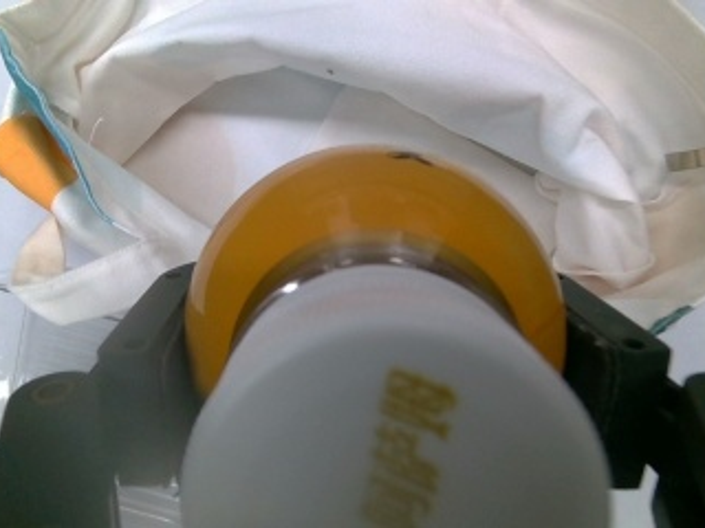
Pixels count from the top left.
Is the cap located at (399, 419) nearer the camera than the point at (681, 58) is? Return a boolean. -> True
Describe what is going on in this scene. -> Dark gripper jaws are on either side of an orange-coloured bottle with a white lid, seen from above. Behind it lies an open, pale bag with a strap and some teal and orange on its outside.
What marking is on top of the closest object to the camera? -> It has gold-coloured lettering or characters printed on it.
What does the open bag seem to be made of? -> Fabric, perhaps cotton or canvas
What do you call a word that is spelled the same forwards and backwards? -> It is called a palindrome, and "level" is an example.
